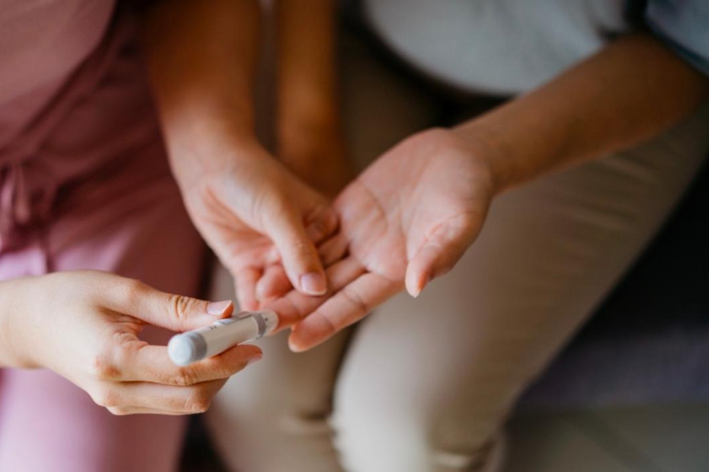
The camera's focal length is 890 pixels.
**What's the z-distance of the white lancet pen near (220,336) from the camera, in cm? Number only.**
57.7

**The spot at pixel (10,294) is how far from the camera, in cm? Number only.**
67.1

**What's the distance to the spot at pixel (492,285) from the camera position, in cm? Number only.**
79.2

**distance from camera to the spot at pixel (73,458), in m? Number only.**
0.733

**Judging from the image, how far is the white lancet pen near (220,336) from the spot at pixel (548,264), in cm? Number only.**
36.3

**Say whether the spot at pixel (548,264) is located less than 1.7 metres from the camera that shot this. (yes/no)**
Yes

